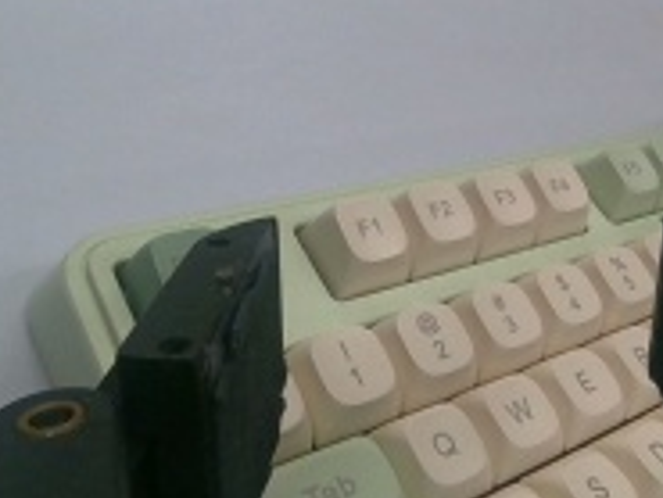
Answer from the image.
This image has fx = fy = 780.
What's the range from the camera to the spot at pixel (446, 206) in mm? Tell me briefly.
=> Close to 168mm.
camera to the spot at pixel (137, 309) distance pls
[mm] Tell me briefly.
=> Somewhere near 140mm.
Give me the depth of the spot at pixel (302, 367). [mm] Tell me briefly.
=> 133mm.
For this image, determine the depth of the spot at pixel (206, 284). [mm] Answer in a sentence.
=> It's about 81mm away.
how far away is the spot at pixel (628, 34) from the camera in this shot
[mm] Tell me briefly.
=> Looks like 355mm.
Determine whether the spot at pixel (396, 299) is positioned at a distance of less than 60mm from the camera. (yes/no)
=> No
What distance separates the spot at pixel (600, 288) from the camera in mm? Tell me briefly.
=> About 170mm.
